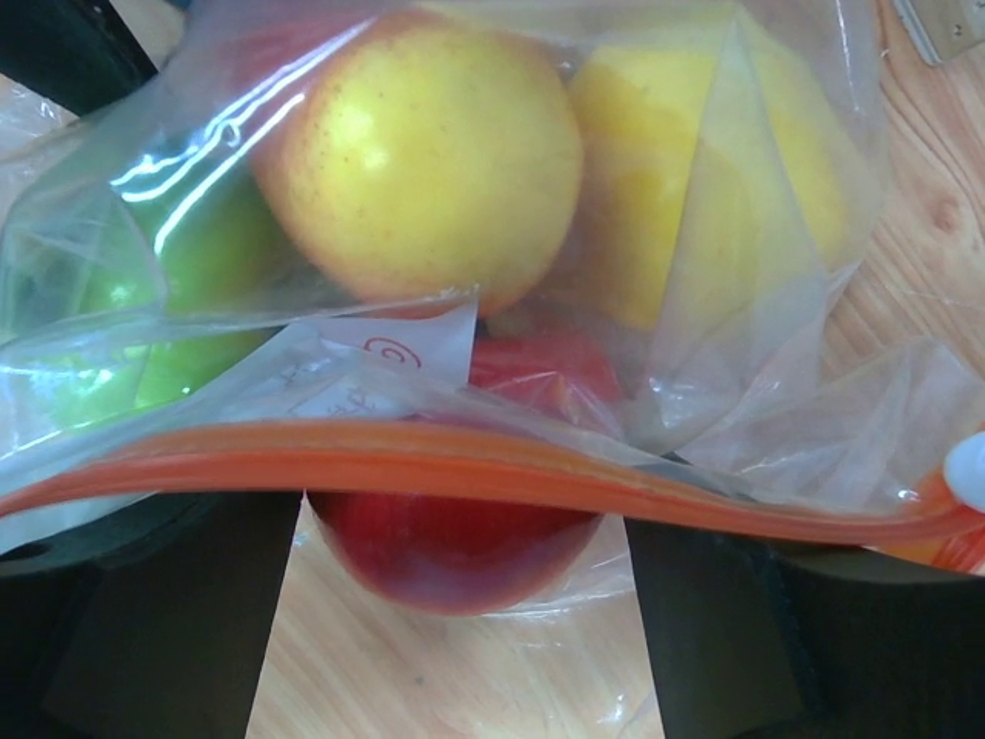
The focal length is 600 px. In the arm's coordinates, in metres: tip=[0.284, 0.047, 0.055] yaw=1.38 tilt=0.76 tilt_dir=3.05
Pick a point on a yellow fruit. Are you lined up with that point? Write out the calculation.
Yellow fruit: at (422, 173)
Going straight down, the gripper lands at: (462, 444)
Offset right in the picture ≈ -0.006 m
Offset up in the picture ≈ 0.061 m
Picture right, in the arm's axes = (cos(yaw), sin(yaw)) = (cos(1.38), sin(1.38)) = (0.190, 0.982)
Picture up, in the arm's axes = (-sin(yaw), cos(yaw)) = (-0.982, 0.190)
Move = offset right × picture right + offset up × picture up = -0.006 × (0.190, 0.982) + 0.061 × (-0.982, 0.190) = (-0.061, 0.006) m
Target = tip + move = (0.284, 0.047) + (-0.061, 0.006) = (0.223, 0.053) m
Length of the move = √((-0.061)² + 0.006²) = 0.061 m
Lined up (within 0.02 m)? 0.061 ≥ 0.02, so no
